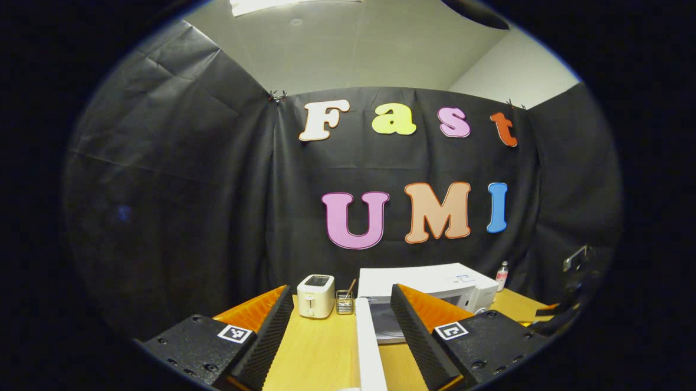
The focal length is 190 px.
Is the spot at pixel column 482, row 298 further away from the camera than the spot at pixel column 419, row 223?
No.
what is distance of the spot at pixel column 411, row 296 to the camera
0.119 meters.
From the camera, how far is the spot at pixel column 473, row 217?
0.776 meters.
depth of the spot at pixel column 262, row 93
0.843 meters.
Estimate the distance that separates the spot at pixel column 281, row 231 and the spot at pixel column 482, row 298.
0.906 meters.
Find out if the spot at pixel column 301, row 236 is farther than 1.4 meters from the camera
No.
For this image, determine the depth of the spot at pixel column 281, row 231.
0.895 meters.
